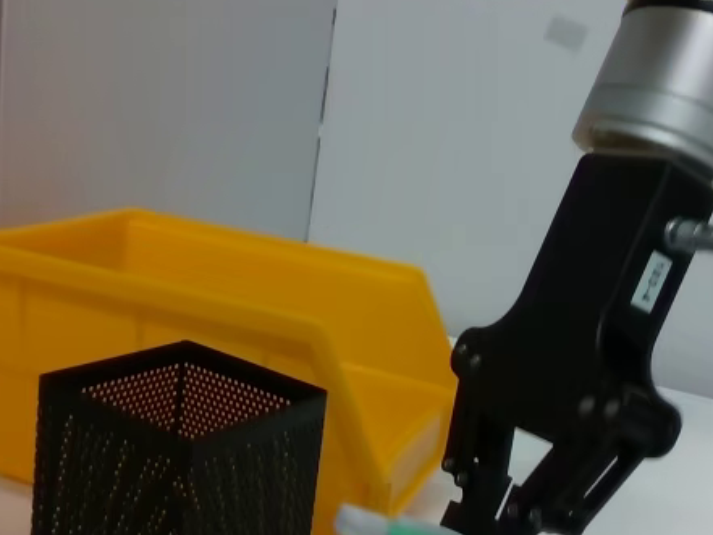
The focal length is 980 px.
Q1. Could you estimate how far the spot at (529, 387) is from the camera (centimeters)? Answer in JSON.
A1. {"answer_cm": 30.2}

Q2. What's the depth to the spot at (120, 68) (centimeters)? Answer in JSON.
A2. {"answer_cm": 59.0}

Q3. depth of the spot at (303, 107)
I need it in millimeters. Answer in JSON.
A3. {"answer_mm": 831}

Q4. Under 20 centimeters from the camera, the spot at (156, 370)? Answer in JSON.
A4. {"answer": false}

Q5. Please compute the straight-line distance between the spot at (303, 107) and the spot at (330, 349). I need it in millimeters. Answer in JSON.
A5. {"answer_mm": 467}

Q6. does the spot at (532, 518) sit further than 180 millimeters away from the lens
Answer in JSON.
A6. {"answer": true}

